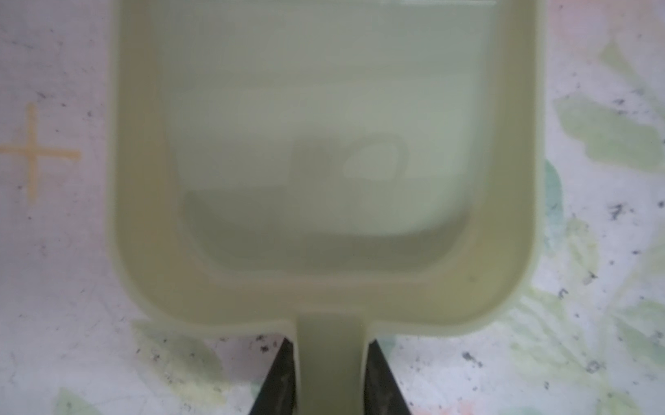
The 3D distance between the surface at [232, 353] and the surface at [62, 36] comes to 12.1 centimetres.
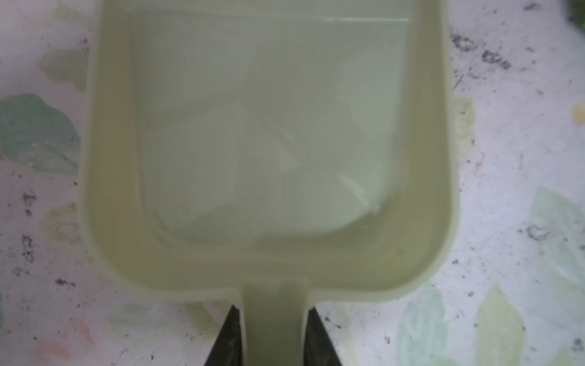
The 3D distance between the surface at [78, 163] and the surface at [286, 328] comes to 11.2 centimetres.
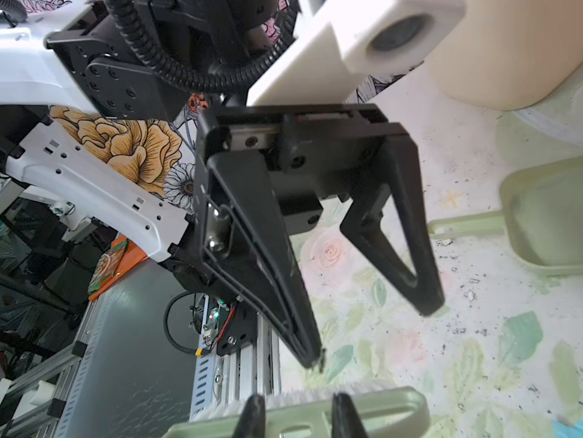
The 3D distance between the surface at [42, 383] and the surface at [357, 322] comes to 77.7 centimetres.
